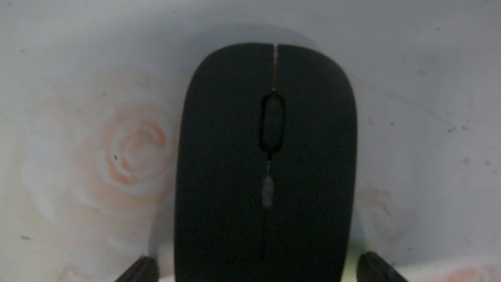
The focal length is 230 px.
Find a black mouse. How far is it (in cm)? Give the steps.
Location: (267, 154)
Opposite edges: (176, 183), (353, 194)
Size in the image = sqrt((353 - 176)**2 + (194 - 183)**2) = 177 px
Real size ~ 6.1 cm
Distance from the camera = focal length * real size / size in the image = 230 * 6.1 / 177 = 7.9 cm
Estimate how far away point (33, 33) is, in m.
0.084
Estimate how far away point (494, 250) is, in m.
0.096
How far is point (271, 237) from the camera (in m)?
0.077
